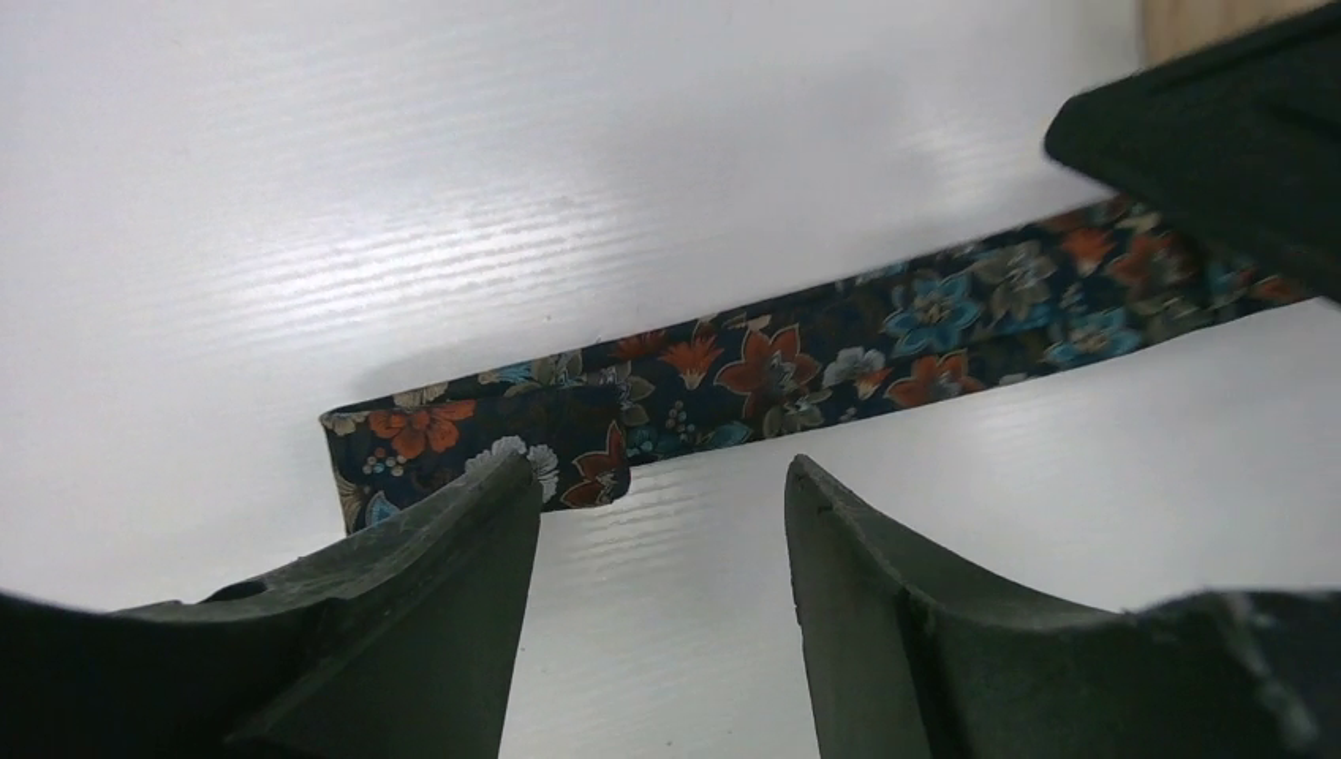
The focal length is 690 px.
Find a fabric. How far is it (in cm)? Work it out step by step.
Position in the image: (1027, 304)
Opposite edges: (795, 293), (831, 424)
Apparent size = sqrt((831 - 795)^2 + (424 - 293)^2) = 136 px
Physical size: about 5.0 cm
Depth = focal length * physical size / apparent size = 690 * 5.0 / 136 = 25.4 cm
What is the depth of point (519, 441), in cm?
19.3
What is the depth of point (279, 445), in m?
0.229
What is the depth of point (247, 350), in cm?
22.4
